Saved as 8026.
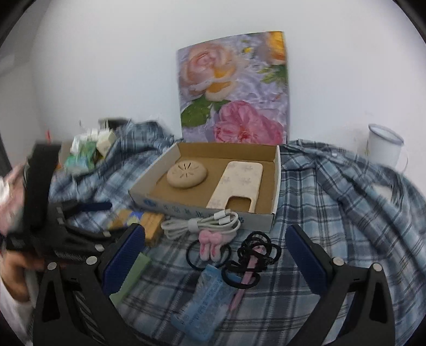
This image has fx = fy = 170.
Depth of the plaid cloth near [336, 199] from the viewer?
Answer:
213 mm
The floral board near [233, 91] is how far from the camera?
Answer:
358 mm
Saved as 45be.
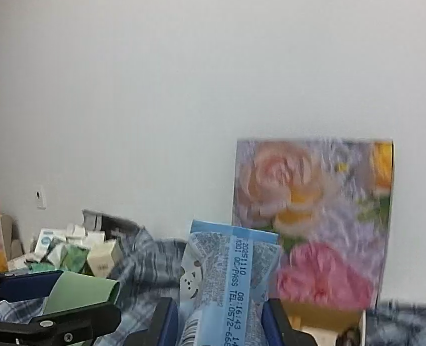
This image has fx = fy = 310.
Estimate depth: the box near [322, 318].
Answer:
409 mm
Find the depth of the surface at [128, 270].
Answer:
522 mm
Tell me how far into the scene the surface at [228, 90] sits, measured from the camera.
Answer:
605 mm
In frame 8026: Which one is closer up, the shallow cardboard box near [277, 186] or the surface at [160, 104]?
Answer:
The shallow cardboard box near [277, 186]
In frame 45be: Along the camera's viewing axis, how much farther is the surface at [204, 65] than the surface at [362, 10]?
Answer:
174 mm
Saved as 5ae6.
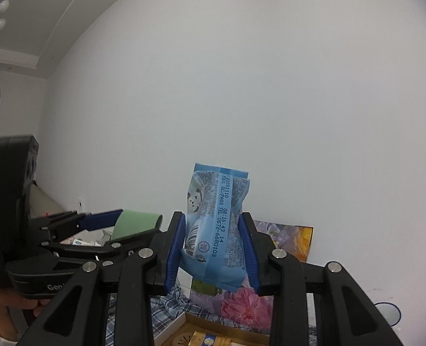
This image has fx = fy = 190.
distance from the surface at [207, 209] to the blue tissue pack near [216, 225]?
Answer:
11 mm
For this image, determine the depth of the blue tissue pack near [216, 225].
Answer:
96 mm
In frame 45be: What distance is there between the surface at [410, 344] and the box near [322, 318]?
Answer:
147 mm
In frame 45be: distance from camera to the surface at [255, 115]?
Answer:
581 mm
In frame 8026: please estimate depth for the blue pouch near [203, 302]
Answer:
107 mm
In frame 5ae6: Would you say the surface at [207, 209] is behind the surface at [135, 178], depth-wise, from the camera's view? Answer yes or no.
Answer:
No
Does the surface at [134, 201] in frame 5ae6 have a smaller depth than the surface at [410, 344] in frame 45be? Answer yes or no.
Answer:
No
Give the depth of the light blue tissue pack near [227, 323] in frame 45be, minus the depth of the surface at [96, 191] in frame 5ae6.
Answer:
-706 mm
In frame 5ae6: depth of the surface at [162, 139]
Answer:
596 mm
